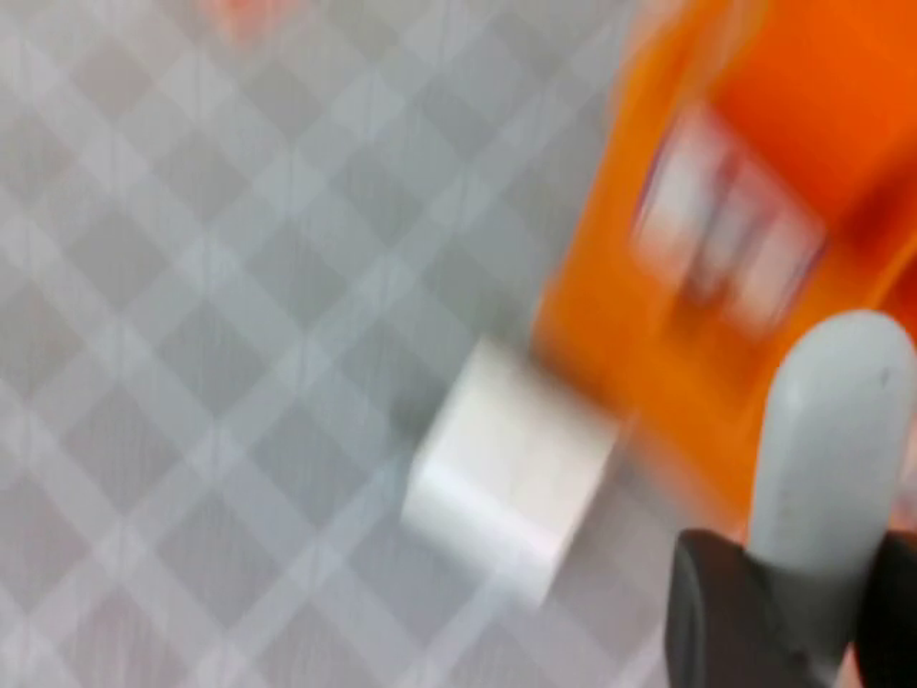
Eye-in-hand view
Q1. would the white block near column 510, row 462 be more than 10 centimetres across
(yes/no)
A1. no

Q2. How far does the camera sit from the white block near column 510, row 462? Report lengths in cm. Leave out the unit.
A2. 26.8

